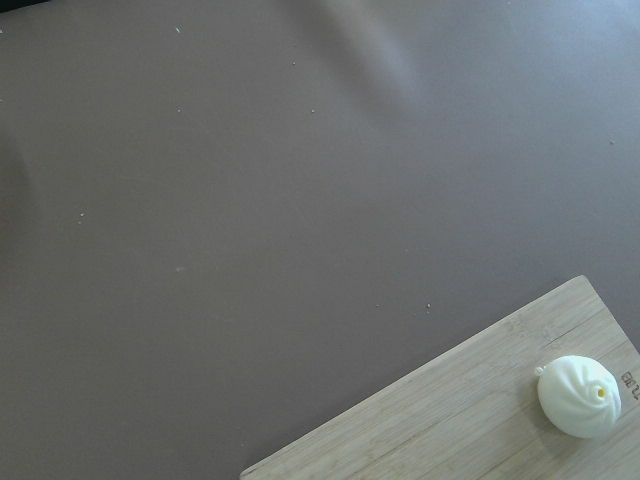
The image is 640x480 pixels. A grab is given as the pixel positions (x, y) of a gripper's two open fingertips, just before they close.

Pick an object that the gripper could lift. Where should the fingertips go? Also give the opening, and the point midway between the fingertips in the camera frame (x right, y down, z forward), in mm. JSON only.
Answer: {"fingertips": [[557, 343], [581, 451]], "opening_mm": 81, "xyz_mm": [194, 119, 361]}

